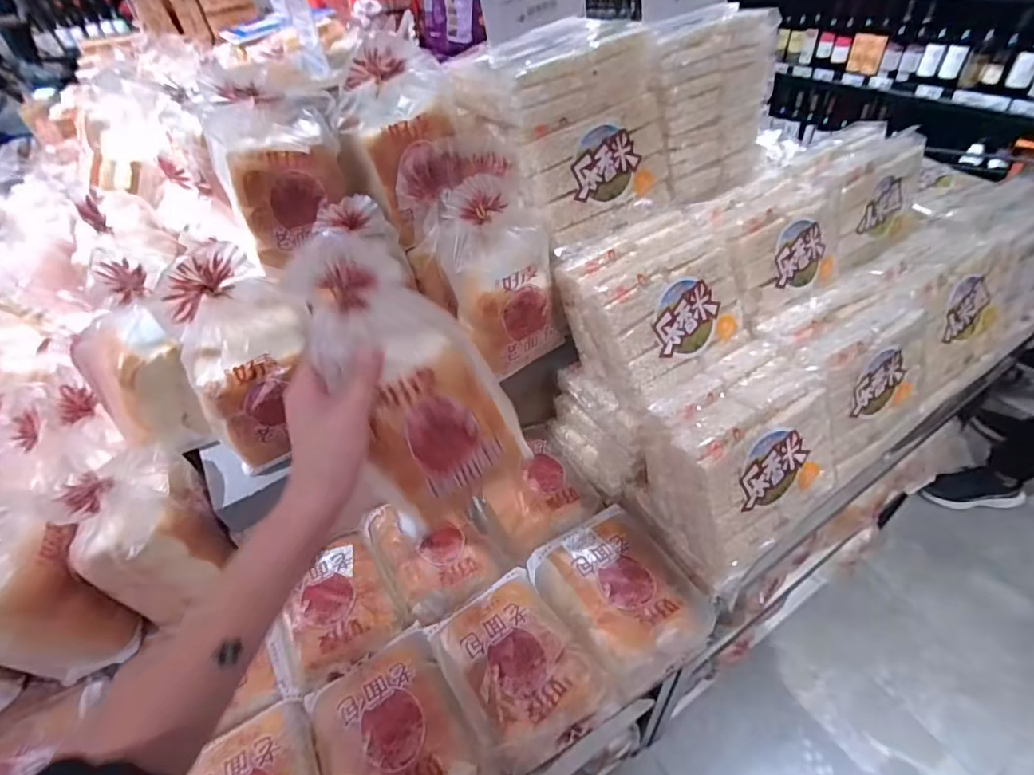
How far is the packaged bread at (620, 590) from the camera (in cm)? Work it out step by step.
Edges: (569, 531), (678, 663)
Actual size ≈ 22.0 cm
Size in pixels = √((678 − 569)² + (663 − 531)²) = 171 px
Focal length ≈ 500 px
Depth = focal length × actual size ÷ size in pixels = 500 × 22.0 ÷ 171 = 64.3 cm
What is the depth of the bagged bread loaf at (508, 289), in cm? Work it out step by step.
Edges: (467, 178), (532, 361)
Actual size ≈ 25.1 cm
Size in pixels = √((532 − 467)² + (361 − 178)²) = 194 px
Depth = focal length × actual size ÷ size in pixels = 500 × 25.1 ÷ 194 = 64.7 cm
